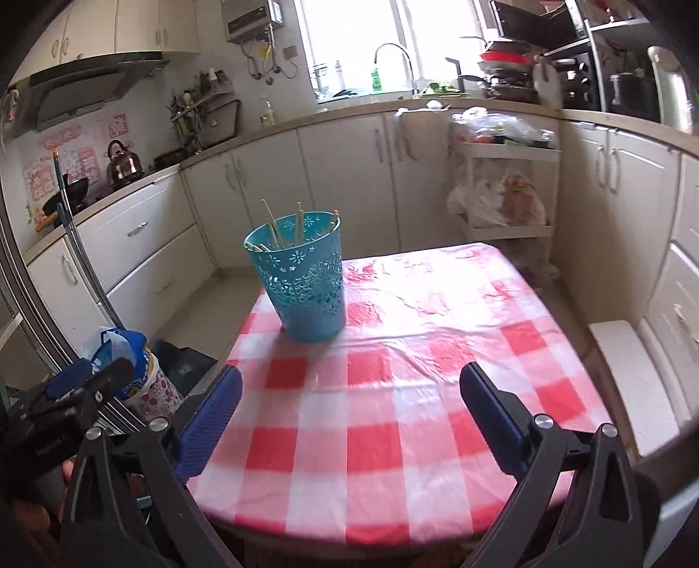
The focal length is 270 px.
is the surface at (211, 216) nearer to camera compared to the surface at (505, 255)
Nope
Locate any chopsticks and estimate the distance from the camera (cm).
(275, 230), 39.2 cm
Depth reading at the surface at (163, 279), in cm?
115.6 cm
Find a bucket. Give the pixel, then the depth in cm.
(306, 284), 33.0 cm
